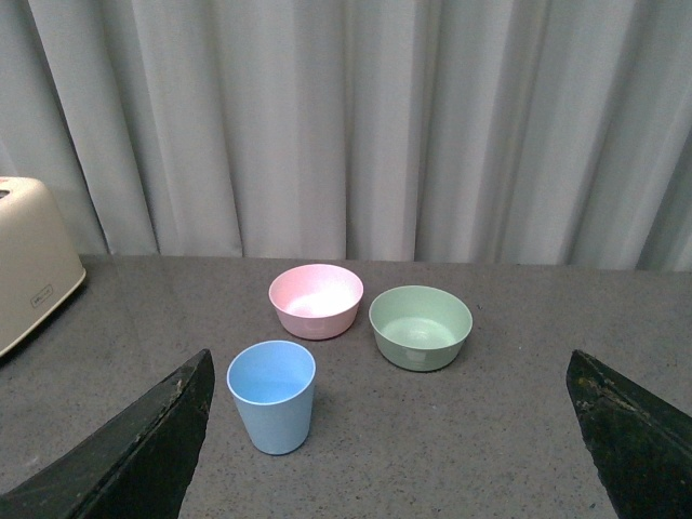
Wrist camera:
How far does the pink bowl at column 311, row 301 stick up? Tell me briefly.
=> It stands 4.6 centimetres high.
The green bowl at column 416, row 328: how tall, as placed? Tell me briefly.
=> It's 4.5 centimetres tall.
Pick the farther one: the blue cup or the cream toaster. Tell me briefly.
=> The cream toaster lies farther out.
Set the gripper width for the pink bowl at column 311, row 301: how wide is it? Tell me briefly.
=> I'd estimate 11.1 centimetres.
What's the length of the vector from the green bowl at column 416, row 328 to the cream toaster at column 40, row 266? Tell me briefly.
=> Roughly 48.4 centimetres in a straight line.
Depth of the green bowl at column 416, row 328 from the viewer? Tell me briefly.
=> It's 54.4 centimetres away.
